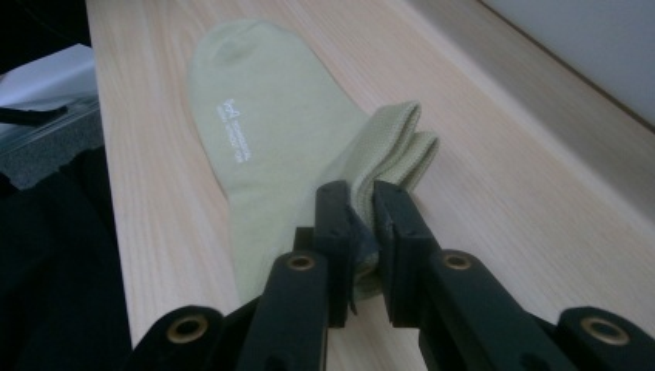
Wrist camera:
<question>Need depth of the sock at pixel (263, 147) from the camera. Use mm. Roughly is fine. Don't use digits.</question>
<answer>one hundred seventy-two millimetres</answer>
<question>Going by depth from the camera, is the surface at (193, 183) the nearer one relative to the surface at (447, 241)? (Y/N)</question>
<answer>N</answer>
<question>Work out how far the surface at (559, 104) is from the camera's viewpoint. Use mm. Roughly is fine. Don't use digits.</question>
<answer>one hundred fifty-nine millimetres</answer>
<question>How much distance separates the camera from the surface at (434, 124)? Use mm. Roughly is fine. Don't use digits.</question>
<answer>one hundred sixty-four millimetres</answer>
<question>Verify: the surface at (153, 258) has smaller depth from the camera than the surface at (167, 96). (Y/N)</question>
<answer>Y</answer>
<question>How far is the surface at (285, 127) from where the picture was taken? Use mm. Roughly is fine. Don't use digits.</question>
<answer>one hundred seventy-seven millimetres</answer>
<question>What is the Euclidean distance between the sock at pixel (263, 147) and the surface at (167, 96)? Use mm. Roughly is fine. Don't use digits.</question>
<answer>eighty-three millimetres</answer>
